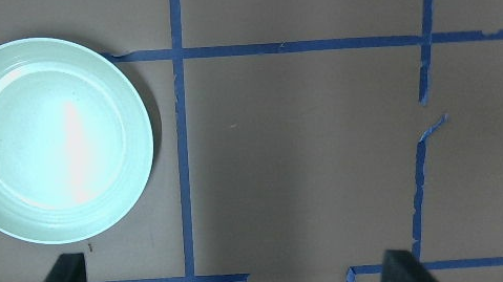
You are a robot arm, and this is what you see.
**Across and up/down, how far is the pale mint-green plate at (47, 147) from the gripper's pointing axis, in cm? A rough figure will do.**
left by 17 cm, down by 3 cm

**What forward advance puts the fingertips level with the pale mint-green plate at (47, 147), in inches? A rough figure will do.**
13 in

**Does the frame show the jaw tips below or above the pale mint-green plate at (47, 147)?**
below

